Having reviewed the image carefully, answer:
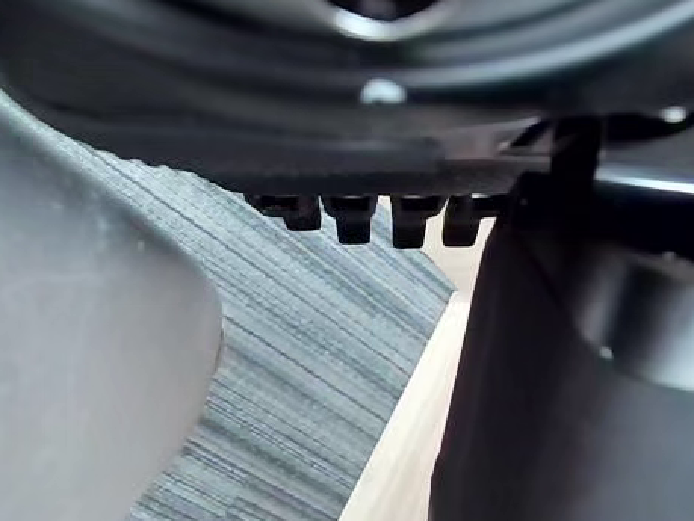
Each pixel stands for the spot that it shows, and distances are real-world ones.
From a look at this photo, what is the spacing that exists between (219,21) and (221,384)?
0.499 m

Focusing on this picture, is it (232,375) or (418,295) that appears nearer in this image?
(232,375)

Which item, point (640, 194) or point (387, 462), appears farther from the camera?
point (387, 462)

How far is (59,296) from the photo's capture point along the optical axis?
0.109 m

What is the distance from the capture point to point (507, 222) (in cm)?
5.9

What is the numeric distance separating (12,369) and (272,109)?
86 millimetres

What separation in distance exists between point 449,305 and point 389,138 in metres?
0.594

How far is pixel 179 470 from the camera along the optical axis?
48.5 centimetres

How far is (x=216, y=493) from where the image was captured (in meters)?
0.493

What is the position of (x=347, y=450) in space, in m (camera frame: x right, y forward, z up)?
(0.002, 0.549, -0.229)

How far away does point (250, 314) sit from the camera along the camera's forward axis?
1.725ft

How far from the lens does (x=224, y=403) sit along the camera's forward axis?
505mm

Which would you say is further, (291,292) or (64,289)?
(291,292)

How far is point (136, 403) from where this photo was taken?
0.130 m

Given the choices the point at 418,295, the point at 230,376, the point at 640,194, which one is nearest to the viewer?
the point at 640,194

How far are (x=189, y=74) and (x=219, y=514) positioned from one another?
1.760ft

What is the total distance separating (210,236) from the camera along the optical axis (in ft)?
1.704

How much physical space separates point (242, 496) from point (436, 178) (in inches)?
20.38

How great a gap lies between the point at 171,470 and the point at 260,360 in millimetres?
135

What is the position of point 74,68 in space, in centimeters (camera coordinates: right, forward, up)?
(-3.1, 5.5, 2.2)

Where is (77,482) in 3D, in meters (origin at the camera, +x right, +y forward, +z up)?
(-0.064, 0.116, -0.053)

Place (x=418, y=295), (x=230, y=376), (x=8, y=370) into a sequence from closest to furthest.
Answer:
(x=8, y=370)
(x=230, y=376)
(x=418, y=295)

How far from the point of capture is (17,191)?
0.336 feet
